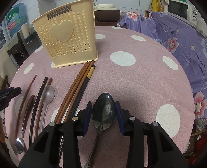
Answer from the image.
[request] Pick the farther one: point (159, 71) or point (52, 69).
[reply] I'd go with point (52, 69).
[request] Estimate depth: point (41, 70).
[reply] Its depth is about 20.5 centimeters.
[request] How far apart, point to point, are point (124, 65) and point (129, 72)?
[reply] I get 2.5 centimeters.
[request] Can you tell how far point (124, 65) is from the camera?
[reply] 18.5 centimeters.
[request] Give me the direct distance from point (52, 69) to point (146, 22).
[reply] I get 83.0 centimeters.
[request] Check whether the distance from the camera to point (129, 72) exceeds 10 centimeters.
[reply] Yes.
[request] Roughly how far is point (159, 71) from point (41, 70) in the actual scene?
[reply] approx 35.9 centimeters
